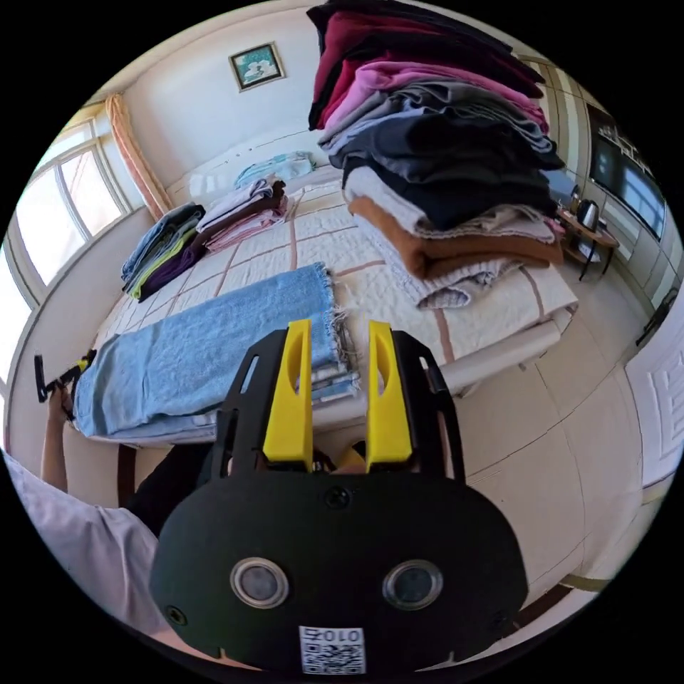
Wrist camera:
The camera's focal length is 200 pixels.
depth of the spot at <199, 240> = 543 mm
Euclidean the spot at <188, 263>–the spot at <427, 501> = 907 mm
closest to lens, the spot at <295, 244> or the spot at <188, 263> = the spot at <295, 244>
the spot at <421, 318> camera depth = 259 mm
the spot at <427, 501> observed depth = 42 mm
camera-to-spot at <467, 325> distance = 247 mm
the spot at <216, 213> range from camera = 504 mm
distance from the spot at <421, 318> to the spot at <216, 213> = 718 mm
